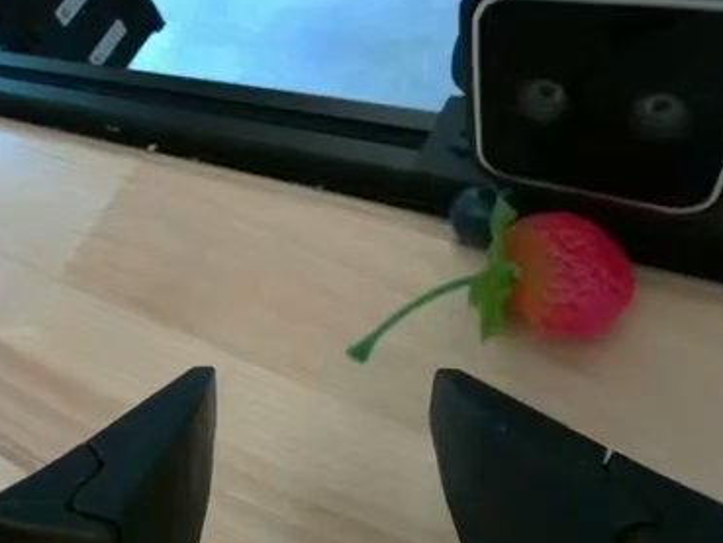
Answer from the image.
Query: Between the spot at pixel (528, 445) and the red strawberry at (569, 277), how far is it? Tell me briefly.
Result: Approximately 51 millimeters.
Query: How far into the scene is the red strawberry at (569, 277), counting from the camera? Tell me briefly.
Result: Its depth is about 122 millimeters.
Query: Can you estimate how far the spot at pixel (353, 87) is from the spot at pixel (136, 91)? Tell me briefly.
Result: About 1142 millimeters, straight-line.
Query: I need to know which is nearer the camera, the spot at pixel (136, 91) or the spot at pixel (528, 445). Tell me briefly.
Result: The spot at pixel (528, 445) is in front.
Query: Which is farther away in this picture, the spot at pixel (8, 281) or the spot at pixel (289, 444)? Tell me briefly.
Result: I'd go with the spot at pixel (8, 281).
Query: For the spot at pixel (402, 228) and the spot at pixel (353, 87), whose distance to the camera is larger? Tell me briefly.
Result: My answer is the spot at pixel (353, 87).
Query: What's the straight distance from the spot at pixel (402, 228) over to the spot at pixel (173, 287)? Tell me briefly.
Result: Roughly 61 millimeters in a straight line.
Query: The spot at pixel (173, 287) is how far from the camera? Tell me briefly.
Result: 163 millimeters, roughly.
